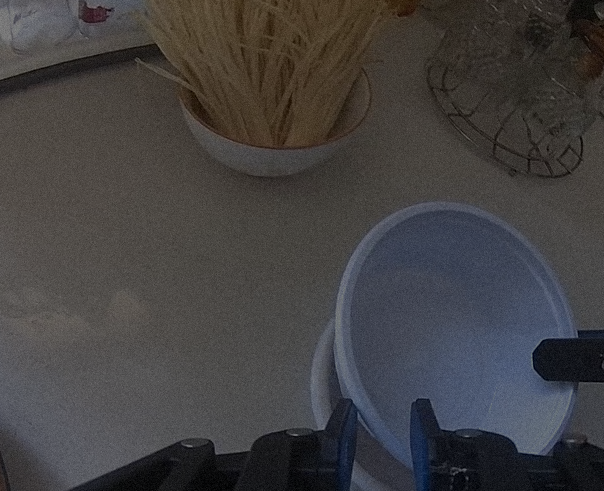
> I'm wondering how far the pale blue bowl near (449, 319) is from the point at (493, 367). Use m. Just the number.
0.030
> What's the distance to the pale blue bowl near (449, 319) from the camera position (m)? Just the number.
0.198
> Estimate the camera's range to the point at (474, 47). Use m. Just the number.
0.306
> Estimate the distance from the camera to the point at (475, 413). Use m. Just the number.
0.185
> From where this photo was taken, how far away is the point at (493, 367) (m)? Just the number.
0.194
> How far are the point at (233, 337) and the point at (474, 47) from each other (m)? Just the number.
0.253
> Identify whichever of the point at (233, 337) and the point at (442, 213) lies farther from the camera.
point at (233, 337)
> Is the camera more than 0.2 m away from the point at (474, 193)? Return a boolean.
True
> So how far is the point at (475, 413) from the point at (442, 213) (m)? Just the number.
0.086
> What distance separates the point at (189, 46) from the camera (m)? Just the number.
0.246
